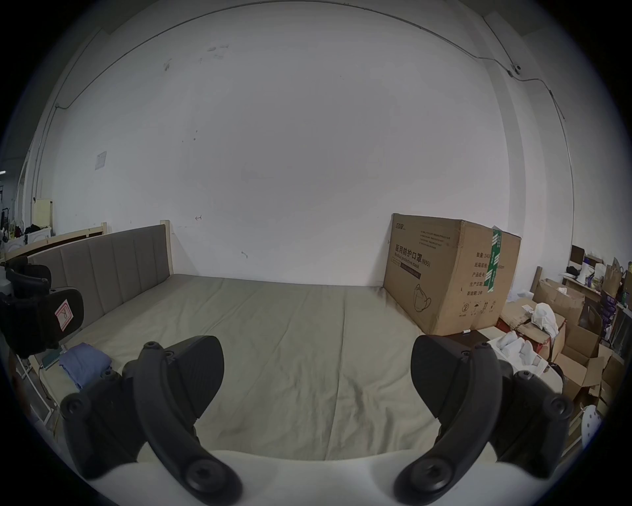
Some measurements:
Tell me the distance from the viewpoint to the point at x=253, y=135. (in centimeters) Close to 97.0 centimeters.
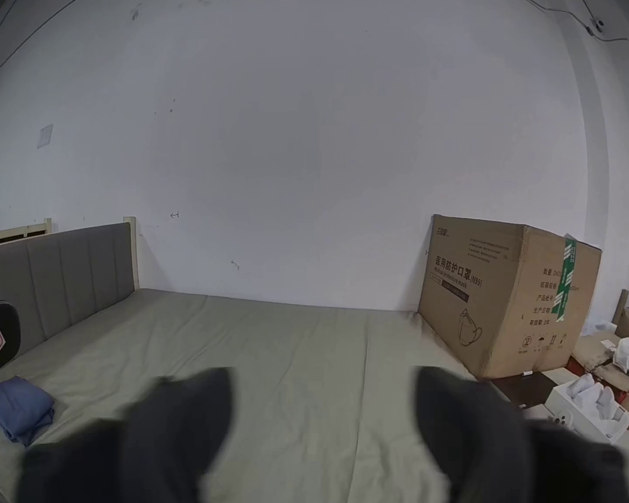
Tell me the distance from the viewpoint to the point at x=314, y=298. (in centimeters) Close to 118.2 centimeters.
